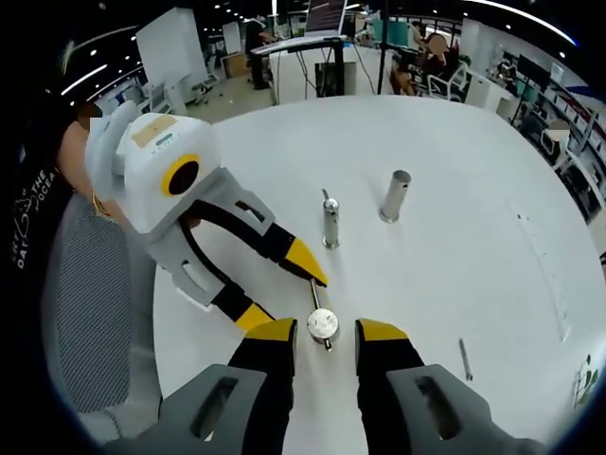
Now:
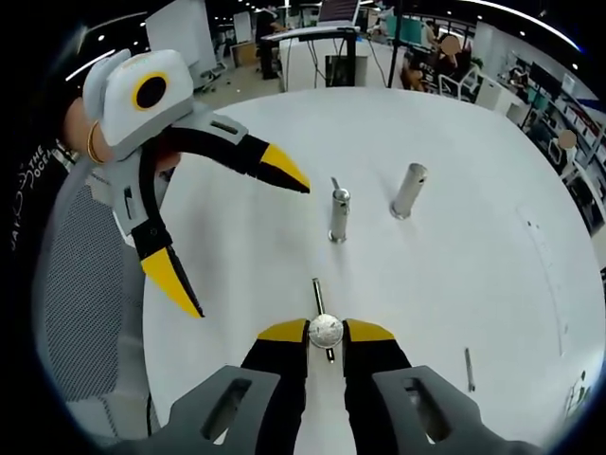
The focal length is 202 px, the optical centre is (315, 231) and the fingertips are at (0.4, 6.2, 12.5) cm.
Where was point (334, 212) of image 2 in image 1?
[326, 221]
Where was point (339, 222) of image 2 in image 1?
[331, 229]
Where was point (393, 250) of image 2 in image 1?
[383, 252]
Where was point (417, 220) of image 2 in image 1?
[405, 222]
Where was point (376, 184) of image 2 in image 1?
[365, 189]
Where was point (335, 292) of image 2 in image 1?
[331, 291]
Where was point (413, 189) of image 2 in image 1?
[398, 194]
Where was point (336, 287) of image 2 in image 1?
[333, 287]
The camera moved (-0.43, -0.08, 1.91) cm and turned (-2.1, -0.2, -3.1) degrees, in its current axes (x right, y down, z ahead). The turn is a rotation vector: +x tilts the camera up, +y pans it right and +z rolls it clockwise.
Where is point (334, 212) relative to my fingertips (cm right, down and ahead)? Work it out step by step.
Match in image 1: (326, 221)
Lens distortion: small
Corrected for the turn = (326, 221) rotated by (2.1, 0.2, 3.1) degrees = (327, 214)
Parallax in x = 327 − 334 = -7 px, too small to triangulate
Depth ≈ 16.2 cm
Right of the camera = (x − centre x) × depth / focal length = (334 − 315) × 16.2 / 202 = 1.5 cm
Down from the camera = (y − centre y) × depth / focal length = (212 − 231) × 16.2 / 202 = -1.5 cm
From the fingertips = (right, down, depth) − fingertips = (1.5, -1.5, 16.2) − (0.4, 6.2, 12.5) = (1.1, -7.7, 3.7) cm
Would the fingertips close on that exact spot? no
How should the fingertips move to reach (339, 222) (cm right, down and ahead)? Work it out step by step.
Match in image 1: (331, 229)
Lens distortion: small
Corrected for the turn = (331, 229) rotated by (2.1, 0.2, 3.1) degrees = (332, 222)
Parallax in x = 332 − 339 = -7 px, too small to triangulate
Depth ≈ 16.8 cm
Right of the camera = (x − centre x) × depth / focal length = (339 − 315) × 16.8 / 202 = 2.0 cm
Down from the camera = (y − centre y) × depth / focal length = (222 − 231) × 16.8 / 202 = -0.7 cm
From the fingertips = (right, down, depth) − fingertips = (2.0, -0.7, 16.8) − (0.4, 6.2, 12.5) = (1.6, -6.9, 4.3) cm
Would the fingertips close on that exact spot? no
